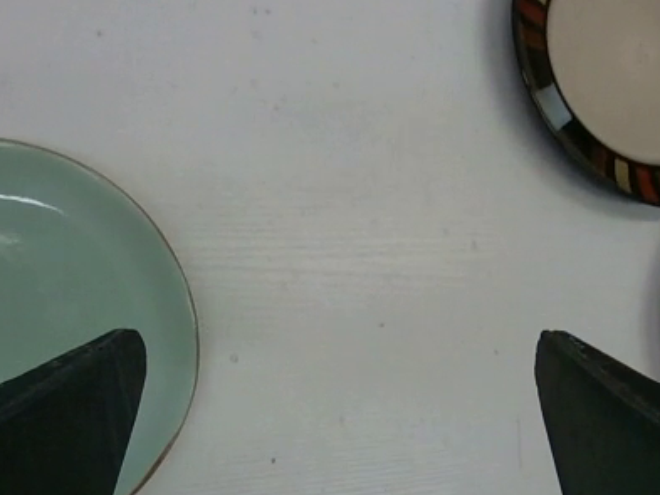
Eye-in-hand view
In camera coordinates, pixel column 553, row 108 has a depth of 0.40 m.
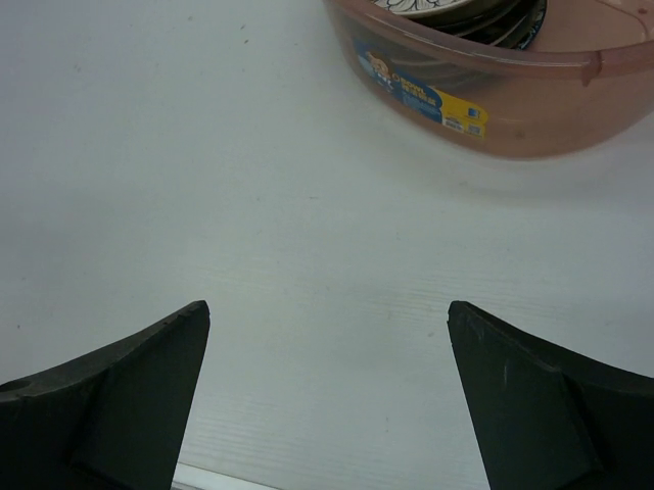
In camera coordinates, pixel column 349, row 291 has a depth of 0.38 m.
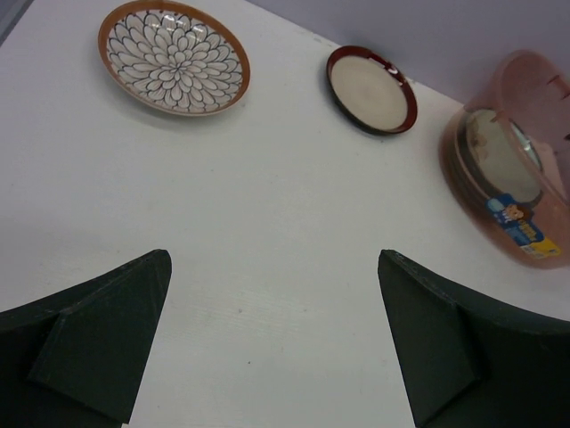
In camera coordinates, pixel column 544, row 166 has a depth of 0.80 m.
